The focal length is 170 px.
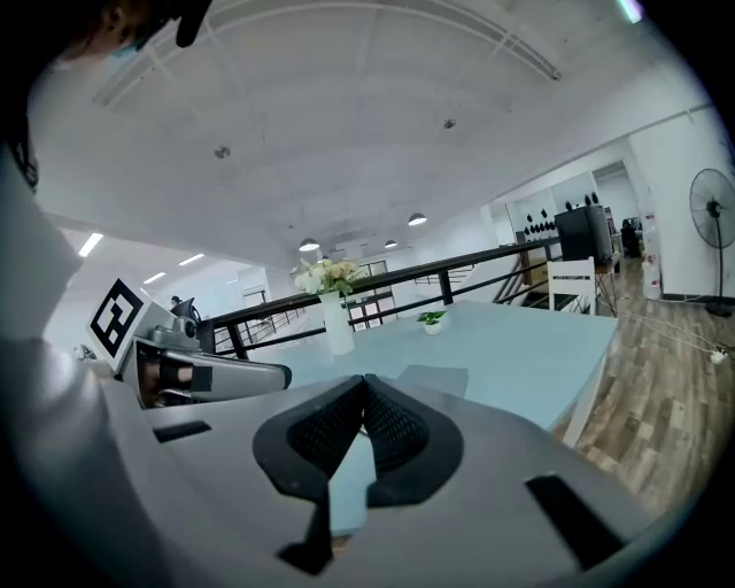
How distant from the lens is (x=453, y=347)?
48.5cm

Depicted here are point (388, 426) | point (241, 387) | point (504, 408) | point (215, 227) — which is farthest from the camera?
point (215, 227)

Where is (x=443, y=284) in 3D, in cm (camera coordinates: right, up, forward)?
(50.8, 4.3, 110.9)

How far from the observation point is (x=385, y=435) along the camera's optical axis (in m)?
0.079

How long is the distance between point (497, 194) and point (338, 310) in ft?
14.377

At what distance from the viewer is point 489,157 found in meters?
2.689

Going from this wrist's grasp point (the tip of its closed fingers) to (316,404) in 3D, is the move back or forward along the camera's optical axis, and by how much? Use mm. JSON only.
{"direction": "back", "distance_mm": 38}

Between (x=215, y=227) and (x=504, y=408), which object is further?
(x=215, y=227)

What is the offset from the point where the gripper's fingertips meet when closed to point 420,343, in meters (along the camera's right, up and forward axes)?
(0.190, -0.132, 0.467)

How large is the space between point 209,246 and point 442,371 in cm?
386.3

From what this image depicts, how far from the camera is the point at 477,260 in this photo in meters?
1.123

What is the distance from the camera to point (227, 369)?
0.108 m

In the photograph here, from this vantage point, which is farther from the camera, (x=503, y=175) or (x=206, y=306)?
(x=206, y=306)

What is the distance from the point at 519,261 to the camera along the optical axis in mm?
2839

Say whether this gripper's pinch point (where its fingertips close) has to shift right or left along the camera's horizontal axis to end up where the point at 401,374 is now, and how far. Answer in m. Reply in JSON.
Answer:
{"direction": "right", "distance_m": 0.090}

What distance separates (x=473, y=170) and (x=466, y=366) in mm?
4720

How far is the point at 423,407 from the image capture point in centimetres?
6.7

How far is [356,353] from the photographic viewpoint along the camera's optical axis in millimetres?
624

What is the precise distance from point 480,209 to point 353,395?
5.345m

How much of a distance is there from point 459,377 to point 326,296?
19.64 inches

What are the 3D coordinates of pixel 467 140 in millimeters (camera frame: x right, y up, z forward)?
(2261, 3397, 2872)

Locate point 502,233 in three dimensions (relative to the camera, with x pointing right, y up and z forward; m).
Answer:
(3.917, 1.662, 4.197)

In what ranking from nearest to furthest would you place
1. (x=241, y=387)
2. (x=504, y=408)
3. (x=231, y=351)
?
1. (x=241, y=387)
2. (x=504, y=408)
3. (x=231, y=351)

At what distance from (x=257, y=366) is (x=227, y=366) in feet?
0.081

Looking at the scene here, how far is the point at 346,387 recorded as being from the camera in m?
0.092

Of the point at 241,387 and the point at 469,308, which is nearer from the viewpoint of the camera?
the point at 241,387

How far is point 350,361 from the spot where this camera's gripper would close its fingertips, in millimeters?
502
